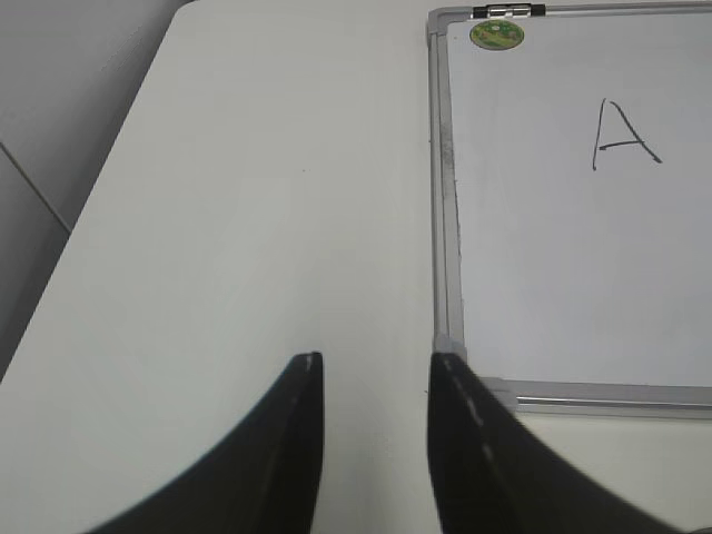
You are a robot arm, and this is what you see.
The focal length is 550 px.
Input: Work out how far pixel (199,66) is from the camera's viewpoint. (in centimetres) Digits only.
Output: 59.5
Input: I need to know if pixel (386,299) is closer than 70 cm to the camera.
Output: Yes.
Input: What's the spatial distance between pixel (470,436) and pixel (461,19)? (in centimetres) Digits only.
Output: 60.2
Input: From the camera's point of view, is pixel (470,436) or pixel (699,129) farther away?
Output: pixel (699,129)
